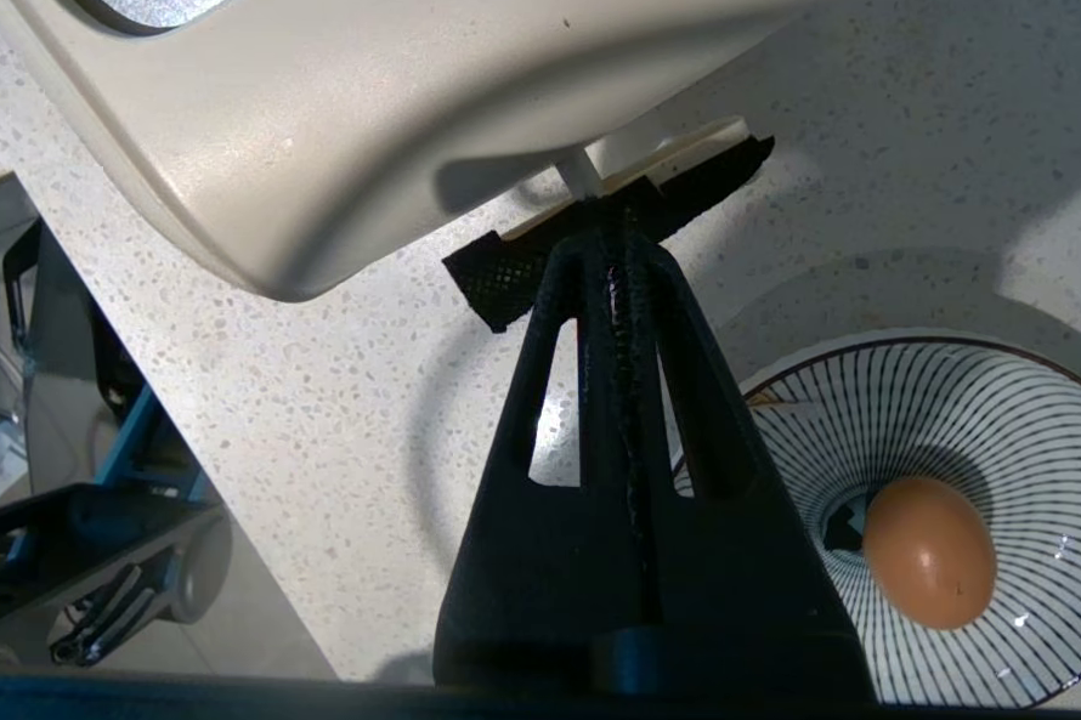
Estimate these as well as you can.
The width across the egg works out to 4 centimeters.
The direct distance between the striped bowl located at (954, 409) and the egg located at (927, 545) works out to 5 centimeters.
